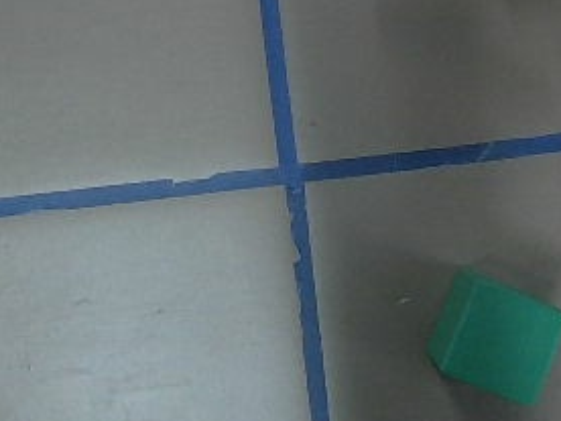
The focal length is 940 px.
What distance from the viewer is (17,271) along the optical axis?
0.497 meters

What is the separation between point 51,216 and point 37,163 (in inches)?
1.12

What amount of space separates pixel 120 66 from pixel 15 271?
4.77 inches

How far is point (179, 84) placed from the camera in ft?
1.607

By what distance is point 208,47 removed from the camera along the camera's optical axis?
48.8 centimetres

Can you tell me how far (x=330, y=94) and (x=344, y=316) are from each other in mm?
117

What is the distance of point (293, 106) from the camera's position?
491 millimetres

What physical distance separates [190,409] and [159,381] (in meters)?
0.022

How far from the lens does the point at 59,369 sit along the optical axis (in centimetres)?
50.2

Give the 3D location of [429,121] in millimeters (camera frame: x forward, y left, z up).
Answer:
(491, -78, 47)

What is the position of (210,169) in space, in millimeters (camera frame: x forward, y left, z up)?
(493, 37, 21)

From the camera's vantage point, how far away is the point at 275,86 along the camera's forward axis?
49.0 centimetres

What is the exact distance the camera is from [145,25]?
48.8 cm

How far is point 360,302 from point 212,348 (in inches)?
3.24

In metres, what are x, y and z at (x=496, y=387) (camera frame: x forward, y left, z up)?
(0.448, -0.103, -0.084)

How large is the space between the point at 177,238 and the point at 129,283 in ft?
0.115

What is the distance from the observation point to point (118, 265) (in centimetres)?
49.7

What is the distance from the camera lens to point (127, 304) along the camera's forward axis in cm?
49.9
